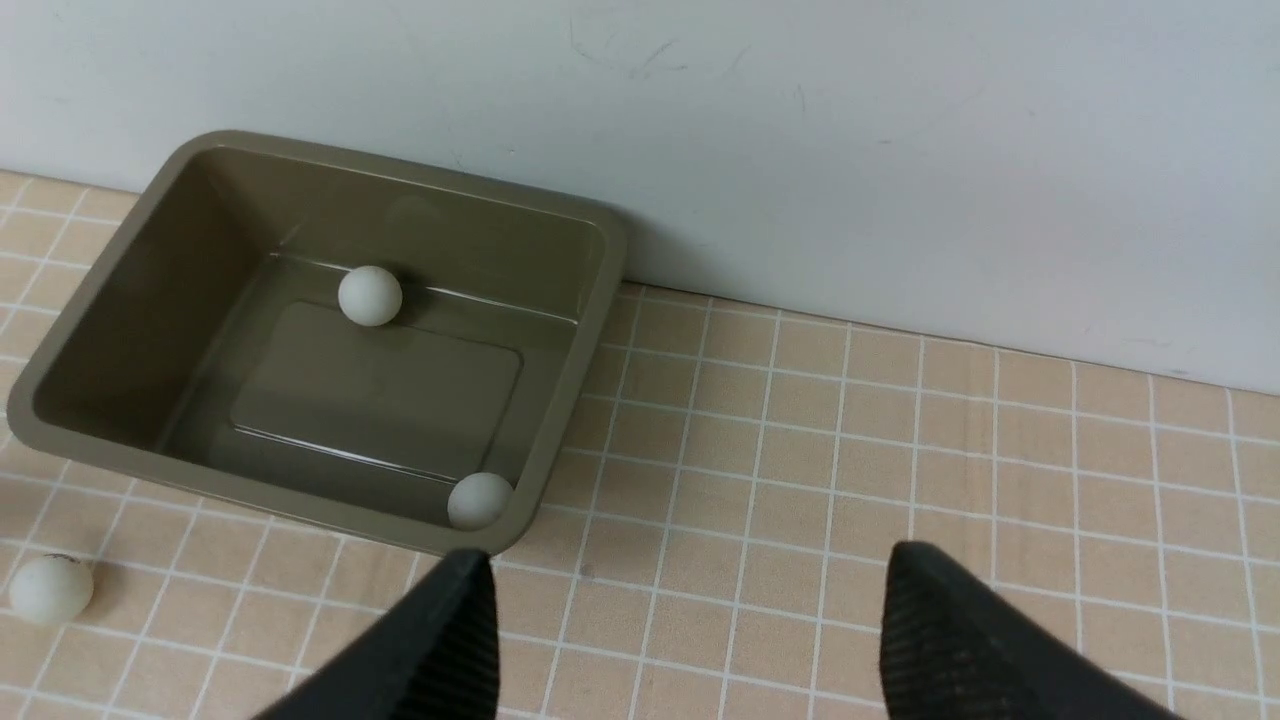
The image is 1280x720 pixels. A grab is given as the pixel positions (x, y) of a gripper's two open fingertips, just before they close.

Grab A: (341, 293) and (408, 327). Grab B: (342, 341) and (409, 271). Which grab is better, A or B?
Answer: A

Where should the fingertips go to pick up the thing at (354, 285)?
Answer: [[336, 290], [421, 320]]

